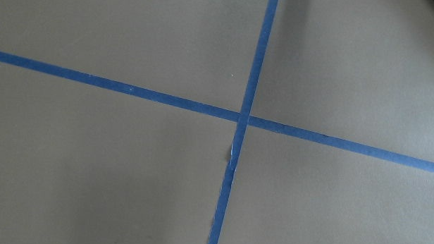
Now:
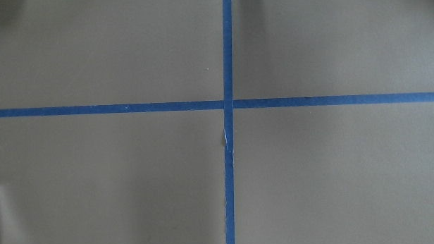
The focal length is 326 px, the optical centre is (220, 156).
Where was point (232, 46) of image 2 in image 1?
[264, 60]
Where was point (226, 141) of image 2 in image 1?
[231, 157]
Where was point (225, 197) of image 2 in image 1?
[213, 217]
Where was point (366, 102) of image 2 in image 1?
[379, 157]
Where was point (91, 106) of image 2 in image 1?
[90, 76]
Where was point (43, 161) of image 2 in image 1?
[12, 121]
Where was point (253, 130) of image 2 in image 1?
[262, 153]
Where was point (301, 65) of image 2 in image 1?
[328, 101]
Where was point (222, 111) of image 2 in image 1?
[235, 123]
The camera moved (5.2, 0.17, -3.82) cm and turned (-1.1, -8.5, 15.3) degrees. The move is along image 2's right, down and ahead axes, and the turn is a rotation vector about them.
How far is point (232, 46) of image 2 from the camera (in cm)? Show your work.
Match in image 1: (264, 60)
Lens distortion: small
Corrected for the turn = (264, 60) rotated by (1.1, 8.5, -15.3) degrees = (285, 36)
Shift in x = 285 - 232 = 53 px
Pixels from centre = 285 - 220 = 65 px
Depth = (focal length · move right - pixels from centre · move ahead) / shift = (326 · 5.2 - 65 · (-3.82)) / 53 = (1695.2 - (-248.3)) / 53 = 1943.5 / 53 = 36.7 cm
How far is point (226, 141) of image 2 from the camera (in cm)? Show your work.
Match in image 1: (231, 157)
Lens distortion: small
Corrected for the turn = (231, 157) rotated by (1.1, 8.5, -15.3) degrees = (278, 141)
Shift in x = 278 - 226 = 52 px
Pixels from centre = 278 - 220 = 58 px
Depth = (focal length · move right - pixels from centre · move ahead) / shift = (326 · 5.2 - 58 · (-3.82)) / 52 = (1695.2 - (-221.56)) / 52 = 1916.76 / 52 = 36.9 cm
